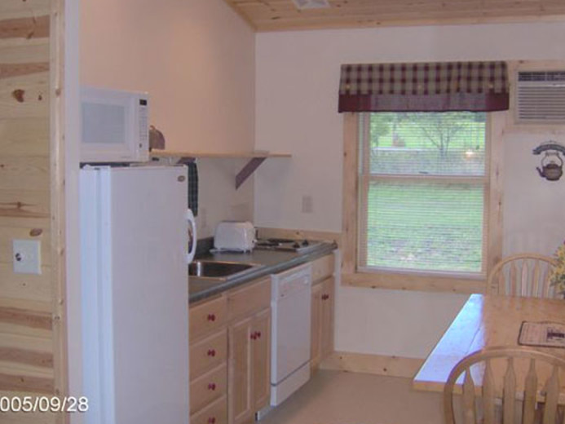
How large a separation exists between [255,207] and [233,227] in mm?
810

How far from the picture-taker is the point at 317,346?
194 inches

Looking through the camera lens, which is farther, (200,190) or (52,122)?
(200,190)

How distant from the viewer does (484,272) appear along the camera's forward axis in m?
4.93

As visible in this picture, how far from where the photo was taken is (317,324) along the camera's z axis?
16.1 ft

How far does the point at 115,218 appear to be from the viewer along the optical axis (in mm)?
2589

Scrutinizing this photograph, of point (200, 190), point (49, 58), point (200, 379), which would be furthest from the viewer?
point (200, 190)

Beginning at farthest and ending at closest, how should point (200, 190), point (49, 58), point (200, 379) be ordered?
point (200, 190), point (200, 379), point (49, 58)

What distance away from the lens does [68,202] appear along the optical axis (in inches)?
96.3

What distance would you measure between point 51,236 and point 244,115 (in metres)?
2.91

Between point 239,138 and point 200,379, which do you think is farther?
point 239,138

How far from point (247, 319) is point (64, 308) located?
1.51 metres

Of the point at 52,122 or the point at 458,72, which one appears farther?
the point at 458,72

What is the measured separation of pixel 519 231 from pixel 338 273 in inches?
50.5

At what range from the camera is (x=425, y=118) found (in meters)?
5.00

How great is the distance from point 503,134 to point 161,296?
9.35 feet

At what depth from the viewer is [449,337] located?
9.74ft

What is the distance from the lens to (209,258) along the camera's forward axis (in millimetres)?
4413

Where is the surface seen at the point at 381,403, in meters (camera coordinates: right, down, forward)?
(0.63, 1.21, 4.57)

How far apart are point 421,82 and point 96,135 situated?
8.85 ft

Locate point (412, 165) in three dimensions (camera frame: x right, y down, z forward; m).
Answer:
(0.91, -0.32, 5.07)

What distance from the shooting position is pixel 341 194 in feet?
17.0

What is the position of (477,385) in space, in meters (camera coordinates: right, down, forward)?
(0.65, 0.58, 2.40)
